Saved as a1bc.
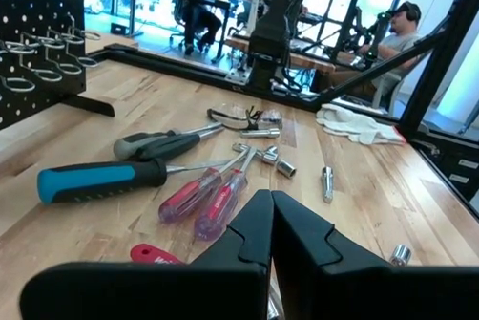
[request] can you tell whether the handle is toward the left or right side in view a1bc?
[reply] left
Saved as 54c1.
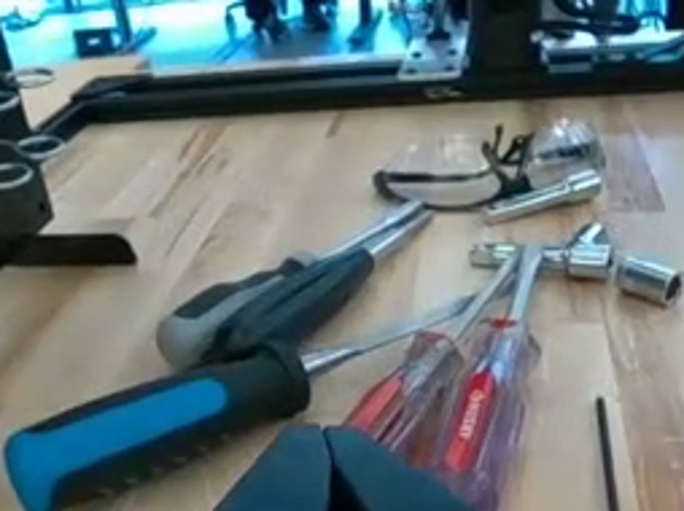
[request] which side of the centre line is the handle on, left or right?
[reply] left
